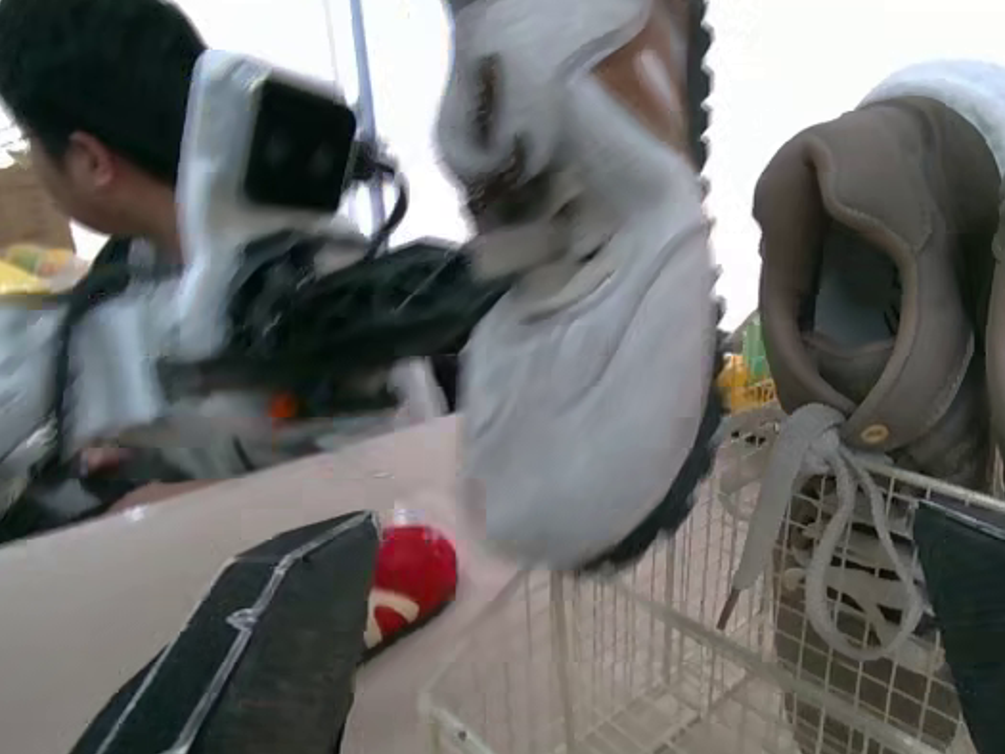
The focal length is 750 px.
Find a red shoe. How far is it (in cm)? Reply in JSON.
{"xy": [418, 563], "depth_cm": 46.2}
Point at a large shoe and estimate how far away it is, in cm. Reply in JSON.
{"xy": [571, 123], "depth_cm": 15.5}
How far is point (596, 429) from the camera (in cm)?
16.0
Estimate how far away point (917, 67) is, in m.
0.249
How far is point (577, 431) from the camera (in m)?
0.161
